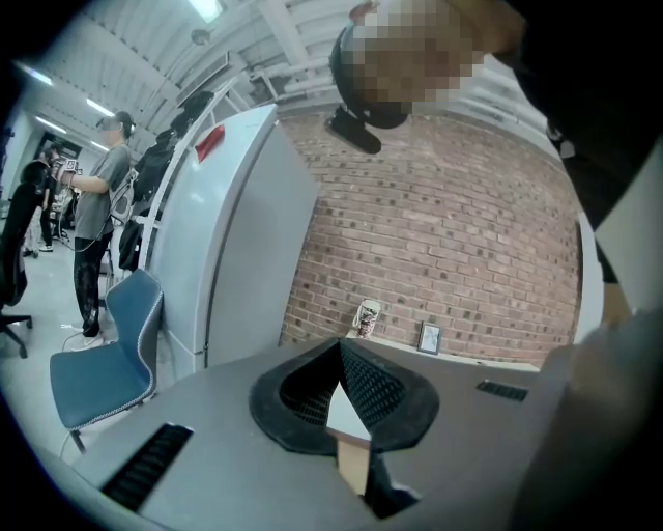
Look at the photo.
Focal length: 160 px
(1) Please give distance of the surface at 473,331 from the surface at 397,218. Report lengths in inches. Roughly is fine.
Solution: about 29 inches
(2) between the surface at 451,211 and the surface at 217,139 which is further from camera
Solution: the surface at 451,211
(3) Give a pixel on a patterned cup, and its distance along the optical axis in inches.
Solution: 365,318, 27 inches
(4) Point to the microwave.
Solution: can't see any microwave
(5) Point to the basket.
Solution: not visible
